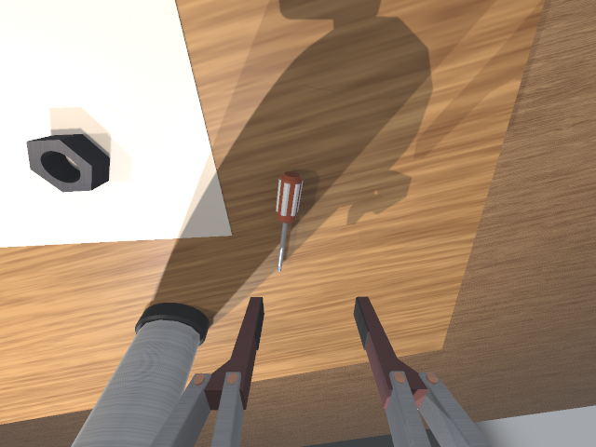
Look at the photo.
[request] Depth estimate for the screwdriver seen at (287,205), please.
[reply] 18.7 centimeters
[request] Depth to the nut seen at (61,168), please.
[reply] 16.8 centimeters
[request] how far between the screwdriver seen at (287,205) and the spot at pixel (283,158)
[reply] 4.0 centimeters
